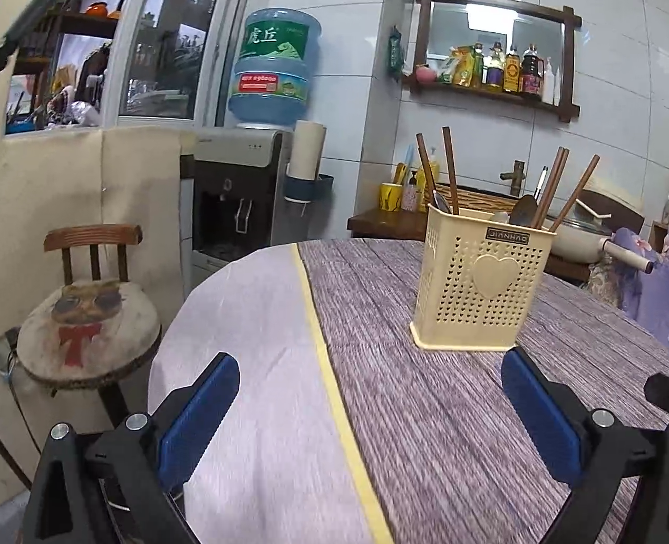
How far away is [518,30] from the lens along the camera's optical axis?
0.936m

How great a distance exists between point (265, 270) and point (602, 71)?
1.551m

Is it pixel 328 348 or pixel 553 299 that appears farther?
pixel 553 299

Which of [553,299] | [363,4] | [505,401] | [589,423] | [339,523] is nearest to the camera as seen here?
[589,423]

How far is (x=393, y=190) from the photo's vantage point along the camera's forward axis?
121.8 cm

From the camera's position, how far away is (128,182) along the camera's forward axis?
0.754 meters

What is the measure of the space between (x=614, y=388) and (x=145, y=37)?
1.322m

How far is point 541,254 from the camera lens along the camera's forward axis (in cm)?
29.9

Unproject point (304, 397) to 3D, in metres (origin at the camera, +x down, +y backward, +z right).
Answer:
(0.106, -0.260, -0.027)

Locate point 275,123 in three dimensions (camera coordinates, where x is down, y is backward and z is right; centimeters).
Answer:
(-45.4, -91.5, -19.1)

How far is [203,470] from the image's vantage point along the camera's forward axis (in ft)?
0.575

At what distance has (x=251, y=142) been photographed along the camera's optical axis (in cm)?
82.8

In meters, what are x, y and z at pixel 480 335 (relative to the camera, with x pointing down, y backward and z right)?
(0.074, -0.341, 0.166)

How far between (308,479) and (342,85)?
1087mm

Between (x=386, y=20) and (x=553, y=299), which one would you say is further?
(x=386, y=20)

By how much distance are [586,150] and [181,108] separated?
1580 millimetres

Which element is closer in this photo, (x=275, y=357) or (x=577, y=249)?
(x=275, y=357)

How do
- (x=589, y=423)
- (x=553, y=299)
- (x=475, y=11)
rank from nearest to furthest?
(x=589, y=423), (x=553, y=299), (x=475, y=11)

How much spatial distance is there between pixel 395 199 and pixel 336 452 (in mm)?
1131

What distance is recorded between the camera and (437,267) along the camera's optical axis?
1.032ft

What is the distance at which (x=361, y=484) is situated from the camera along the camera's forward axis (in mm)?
182

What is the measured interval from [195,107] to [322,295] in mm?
886

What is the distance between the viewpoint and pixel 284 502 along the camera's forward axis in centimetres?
16.3
